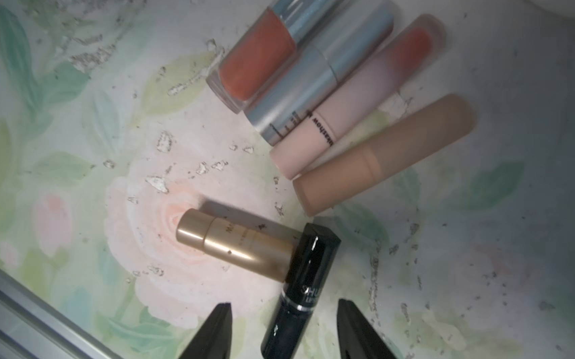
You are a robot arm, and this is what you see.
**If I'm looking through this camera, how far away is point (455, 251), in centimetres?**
12.7 cm

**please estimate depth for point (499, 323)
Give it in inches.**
5.0 in

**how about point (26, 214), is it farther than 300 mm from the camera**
no

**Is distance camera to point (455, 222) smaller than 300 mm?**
yes

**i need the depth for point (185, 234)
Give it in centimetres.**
11.9 cm

